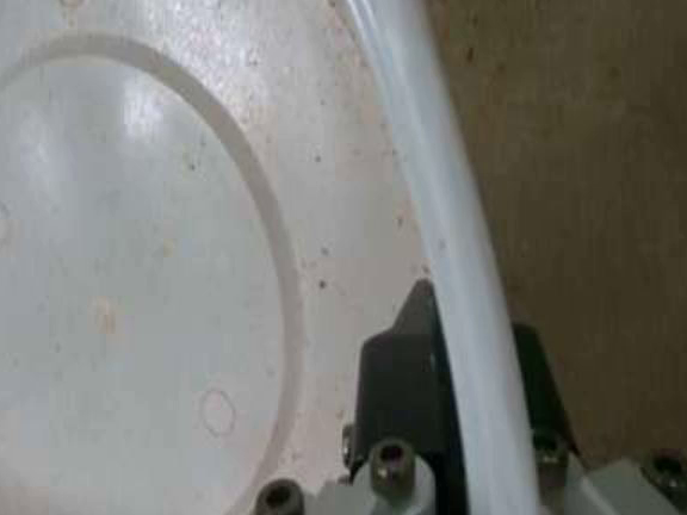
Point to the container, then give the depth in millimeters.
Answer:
(121, 230), 180 millimeters

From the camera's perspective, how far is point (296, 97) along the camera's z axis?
0.533 ft

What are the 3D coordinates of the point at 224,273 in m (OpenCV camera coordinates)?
(-0.034, 0.004, 0.174)

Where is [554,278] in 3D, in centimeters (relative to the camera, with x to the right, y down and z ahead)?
(28.0, 2.2, 76.2)

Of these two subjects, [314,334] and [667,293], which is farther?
[667,293]

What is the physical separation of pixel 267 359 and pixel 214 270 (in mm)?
25

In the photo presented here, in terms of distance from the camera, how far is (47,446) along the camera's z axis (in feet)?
0.662

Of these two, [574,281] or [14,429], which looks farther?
[574,281]

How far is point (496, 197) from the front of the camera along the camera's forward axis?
0.772 metres

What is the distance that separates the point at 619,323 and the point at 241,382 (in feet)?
2.233

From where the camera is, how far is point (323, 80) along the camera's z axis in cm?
16.1

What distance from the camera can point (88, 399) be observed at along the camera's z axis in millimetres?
194

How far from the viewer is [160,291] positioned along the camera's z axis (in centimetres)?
18.0

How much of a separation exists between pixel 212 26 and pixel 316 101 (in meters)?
0.033

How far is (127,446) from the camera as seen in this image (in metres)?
0.193

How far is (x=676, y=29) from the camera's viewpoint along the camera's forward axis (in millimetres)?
628

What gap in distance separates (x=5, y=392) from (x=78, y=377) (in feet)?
0.094

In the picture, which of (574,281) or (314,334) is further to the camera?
(574,281)
